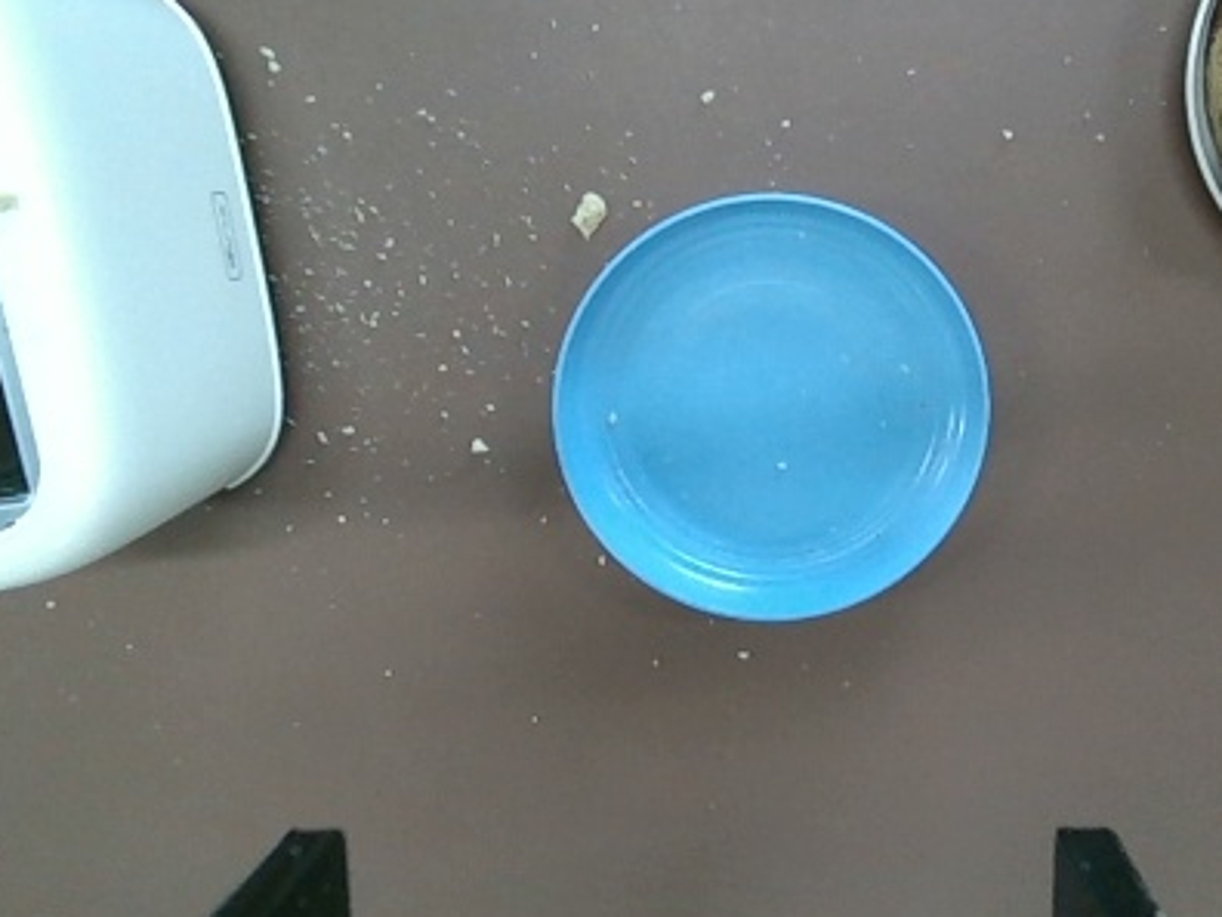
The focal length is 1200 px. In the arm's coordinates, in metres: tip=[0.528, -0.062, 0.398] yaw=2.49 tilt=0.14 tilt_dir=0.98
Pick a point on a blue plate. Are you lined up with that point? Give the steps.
Blue plate: pixel (776, 387)
Spot straight below the gripper: (750, 340)
Error right in the picture ≈ 0.012 m
Error up in the picture ≈ -0.022 m
Picture right, in the arm's axes = (cos(yaw), sin(yaw)) = (cos(2.49), sin(2.49)) = (-0.795, 0.606)
Picture up, in the arm's axes = (-sin(yaw), cos(yaw)) = (-0.606, -0.795)
Move = error right × picture right + error up × picture up = 0.012 × (-0.795, 0.606) + (-0.022) × (-0.606, -0.795) = (0.004, 0.025) m
New position = tip + move = (0.528, -0.062) + (0.004, 0.025) = (0.532, -0.037) m
Length of the move = √(0.004² + 0.025²) = 0.025 m
Lined up (within 0.02 m)? 0.025 ≥ 0.02, so no
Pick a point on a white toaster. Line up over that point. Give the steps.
White toaster: pixel (35, 334)
Spot straight below the gripper: (750, 340)
Error right in the picture ≈ -0.231 m
Error up in the picture ≈ 0.037 m
Picture right, in the arm's axes = (cos(yaw), sin(yaw)) = (cos(2.49), sin(2.49)) = (-0.795, 0.606)
Picture up, in the arm's axes = (-sin(yaw), cos(yaw)) = (-0.606, -0.795)
Move = error right × picture right + error up × picture up = -0.231 × (-0.795, 0.606) + 0.037 × (-0.606, -0.795) = (0.161, -0.169) m
New position = tip + move = (0.528, -0.062) + (0.161, -0.169) = (0.689, -0.231) m
Length of the move = √(0.161² + (-0.169)²) = 0.233 m
Lined up already (within 0.02 m)? 0.233 ≥ 0.02, so no
